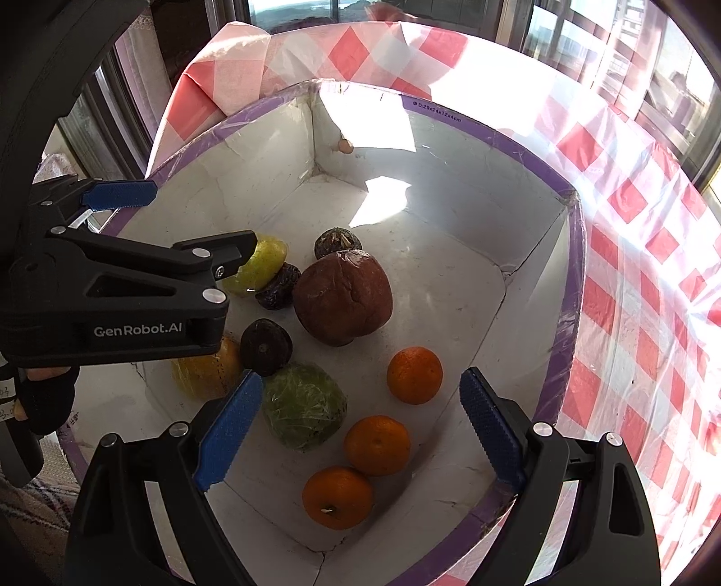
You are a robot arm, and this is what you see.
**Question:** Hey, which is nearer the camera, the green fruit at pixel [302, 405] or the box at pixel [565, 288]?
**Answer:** The box.

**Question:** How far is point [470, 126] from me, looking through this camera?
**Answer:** 16.5cm.

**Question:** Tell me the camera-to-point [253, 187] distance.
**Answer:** 22.9cm.

